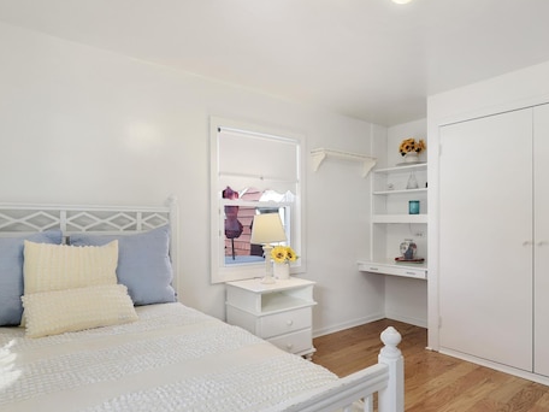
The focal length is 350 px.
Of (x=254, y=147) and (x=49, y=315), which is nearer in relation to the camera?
(x=49, y=315)

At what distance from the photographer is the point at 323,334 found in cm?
339

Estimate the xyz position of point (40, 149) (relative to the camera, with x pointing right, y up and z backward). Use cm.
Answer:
(-139, 33, -223)

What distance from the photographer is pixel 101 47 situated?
2.42 metres

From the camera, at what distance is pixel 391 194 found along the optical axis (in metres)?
3.99

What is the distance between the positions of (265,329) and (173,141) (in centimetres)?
154

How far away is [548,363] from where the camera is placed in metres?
2.23

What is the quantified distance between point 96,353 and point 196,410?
63cm

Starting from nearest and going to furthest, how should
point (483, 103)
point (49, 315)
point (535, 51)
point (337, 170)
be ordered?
1. point (49, 315)
2. point (535, 51)
3. point (483, 103)
4. point (337, 170)

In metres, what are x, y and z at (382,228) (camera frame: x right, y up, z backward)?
(1.28, -0.27, -4.00)

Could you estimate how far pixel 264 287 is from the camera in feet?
8.63

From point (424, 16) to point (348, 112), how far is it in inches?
67.8

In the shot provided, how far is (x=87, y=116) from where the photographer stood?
2.38 meters

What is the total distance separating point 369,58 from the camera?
240 centimetres

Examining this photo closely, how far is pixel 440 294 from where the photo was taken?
291 centimetres

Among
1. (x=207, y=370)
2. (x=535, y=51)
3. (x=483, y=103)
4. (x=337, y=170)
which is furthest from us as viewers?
(x=337, y=170)

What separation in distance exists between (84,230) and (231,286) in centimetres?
109

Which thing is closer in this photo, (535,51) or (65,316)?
(65,316)

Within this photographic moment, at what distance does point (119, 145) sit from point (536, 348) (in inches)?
128

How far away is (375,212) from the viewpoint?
3.93m

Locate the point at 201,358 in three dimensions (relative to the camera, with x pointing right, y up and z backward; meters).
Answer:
(-0.26, -0.56, -1.27)

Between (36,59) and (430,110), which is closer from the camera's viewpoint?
(36,59)

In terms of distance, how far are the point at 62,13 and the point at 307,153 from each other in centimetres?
207
